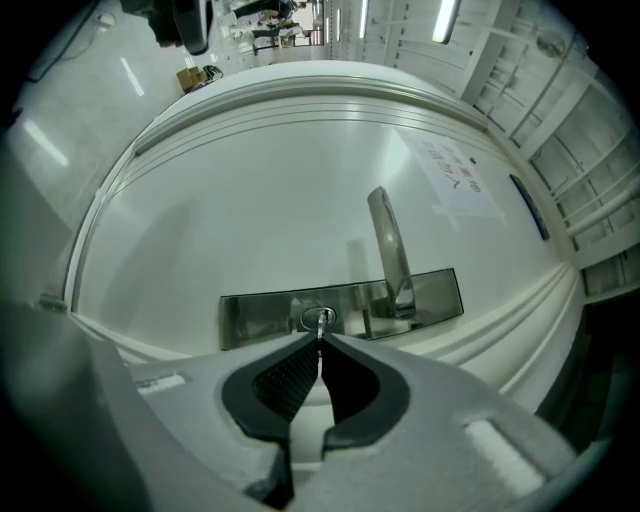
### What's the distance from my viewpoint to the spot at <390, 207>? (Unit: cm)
around 14.0cm

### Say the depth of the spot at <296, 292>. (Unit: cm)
around 16.7cm

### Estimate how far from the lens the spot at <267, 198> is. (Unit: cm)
around 22.6cm

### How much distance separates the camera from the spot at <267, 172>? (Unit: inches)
around 9.9in

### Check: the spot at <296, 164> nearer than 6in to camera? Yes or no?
no

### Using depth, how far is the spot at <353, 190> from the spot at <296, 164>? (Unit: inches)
around 4.8in

